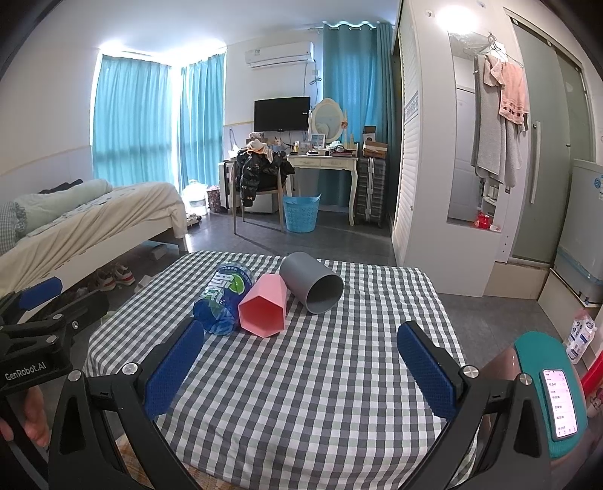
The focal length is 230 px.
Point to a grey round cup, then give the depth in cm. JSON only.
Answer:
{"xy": [313, 282], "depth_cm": 33.5}

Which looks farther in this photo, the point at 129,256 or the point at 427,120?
the point at 129,256

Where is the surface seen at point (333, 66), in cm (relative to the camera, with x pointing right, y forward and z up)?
(39.5, 210.2, 224.9)

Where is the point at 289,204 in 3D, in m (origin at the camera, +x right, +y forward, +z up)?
(-0.101, 2.086, 0.445)

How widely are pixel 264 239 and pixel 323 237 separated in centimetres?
52.7

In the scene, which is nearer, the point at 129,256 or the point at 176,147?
the point at 129,256

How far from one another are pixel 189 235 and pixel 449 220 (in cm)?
220.8

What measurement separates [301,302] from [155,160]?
3656 mm

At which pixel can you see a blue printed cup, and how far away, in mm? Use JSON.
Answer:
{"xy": [222, 299], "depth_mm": 294}

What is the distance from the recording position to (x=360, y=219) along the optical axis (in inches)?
95.29

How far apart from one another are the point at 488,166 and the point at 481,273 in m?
0.648

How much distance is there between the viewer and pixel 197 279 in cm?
45.0

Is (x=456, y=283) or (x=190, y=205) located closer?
(x=456, y=283)

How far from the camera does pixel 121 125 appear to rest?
2.087 m

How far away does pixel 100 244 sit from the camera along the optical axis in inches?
39.61

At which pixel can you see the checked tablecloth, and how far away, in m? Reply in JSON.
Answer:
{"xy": [321, 376], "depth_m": 0.253}

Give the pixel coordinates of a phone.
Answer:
(561,404)

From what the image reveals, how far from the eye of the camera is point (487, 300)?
113.4 centimetres

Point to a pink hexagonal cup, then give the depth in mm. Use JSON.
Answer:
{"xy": [263, 305], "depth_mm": 299}

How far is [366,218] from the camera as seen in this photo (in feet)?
7.716

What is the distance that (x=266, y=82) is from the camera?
2418 mm

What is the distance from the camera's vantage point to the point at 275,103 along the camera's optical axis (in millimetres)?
2445
